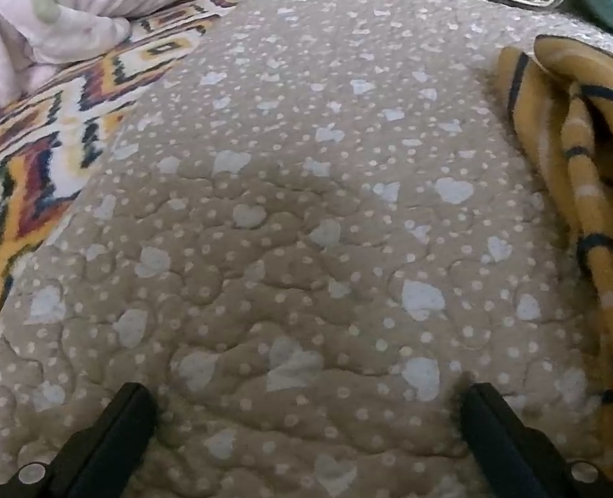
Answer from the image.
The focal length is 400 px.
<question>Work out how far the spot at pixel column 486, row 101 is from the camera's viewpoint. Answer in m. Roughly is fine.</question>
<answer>Seen from the camera, the spot at pixel column 486, row 101 lies at a depth of 0.22 m.</answer>
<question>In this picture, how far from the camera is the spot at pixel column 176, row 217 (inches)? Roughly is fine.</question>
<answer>From the lens, the spot at pixel column 176, row 217 is about 6 in away.</answer>
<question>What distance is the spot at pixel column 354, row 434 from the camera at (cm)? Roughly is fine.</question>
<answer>In this image, the depth of the spot at pixel column 354, row 434 is roughly 10 cm.</answer>
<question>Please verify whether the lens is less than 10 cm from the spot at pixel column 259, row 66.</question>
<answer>no</answer>
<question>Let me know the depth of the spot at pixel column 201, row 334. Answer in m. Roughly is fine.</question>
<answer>The spot at pixel column 201, row 334 sits 0.12 m from the camera.</answer>
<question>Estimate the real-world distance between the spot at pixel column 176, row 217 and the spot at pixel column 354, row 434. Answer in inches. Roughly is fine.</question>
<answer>The straight-line distance between the spot at pixel column 176, row 217 and the spot at pixel column 354, row 434 is 4 in.</answer>
